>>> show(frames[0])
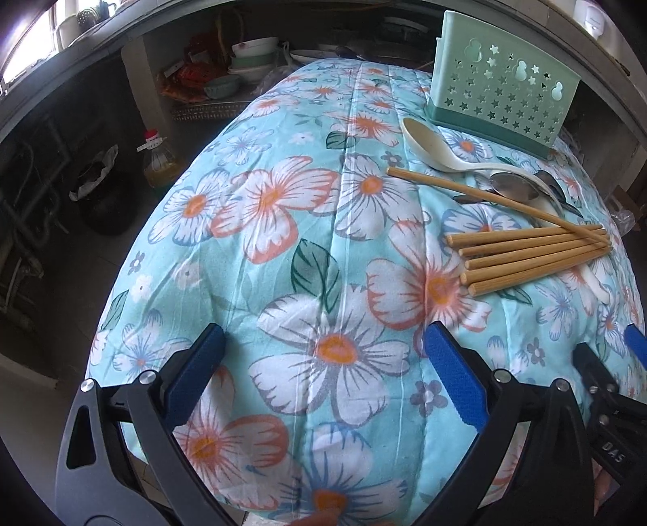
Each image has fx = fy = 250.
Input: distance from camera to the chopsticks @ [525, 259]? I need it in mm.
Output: The distance between the lens and the chopsticks @ [525, 259] is 120 mm.
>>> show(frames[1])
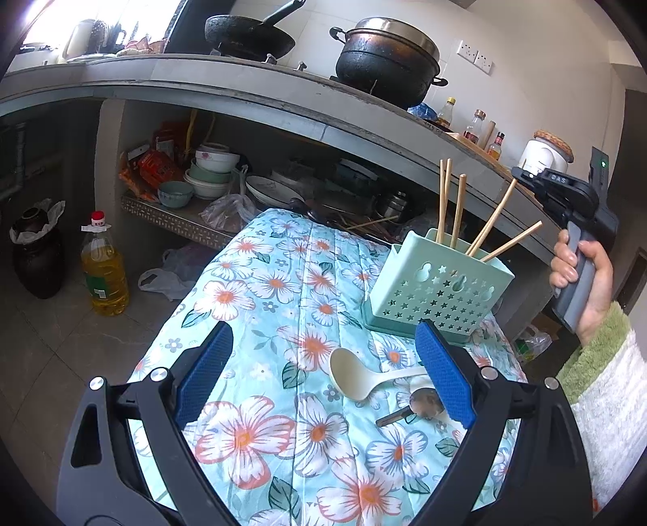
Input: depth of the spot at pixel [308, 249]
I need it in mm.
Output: The distance between the lens and the spot at pixel [308, 249] is 423 mm.
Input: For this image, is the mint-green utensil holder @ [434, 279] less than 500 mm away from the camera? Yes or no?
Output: Yes.
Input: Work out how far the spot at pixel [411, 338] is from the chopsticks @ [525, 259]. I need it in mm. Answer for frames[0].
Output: A string stretched from the spot at pixel [411, 338] to the chopsticks @ [525, 259] would measure 99 mm.
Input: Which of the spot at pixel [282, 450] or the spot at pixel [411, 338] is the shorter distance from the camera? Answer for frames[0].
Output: Weighing the spot at pixel [282, 450] against the spot at pixel [411, 338] for camera distance, the nearer is the spot at pixel [282, 450].
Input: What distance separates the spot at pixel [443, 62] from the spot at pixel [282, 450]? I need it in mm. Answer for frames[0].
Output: Measured in 3D, the distance from the spot at pixel [443, 62] to the spot at pixel [282, 450] is 327 mm.
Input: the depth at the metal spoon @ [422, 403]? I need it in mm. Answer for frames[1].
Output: Measured from the camera, the metal spoon @ [422, 403] is 212 mm away.
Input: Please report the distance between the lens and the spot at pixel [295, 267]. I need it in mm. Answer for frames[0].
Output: Relative to the camera, the spot at pixel [295, 267] sits at a depth of 116 mm.
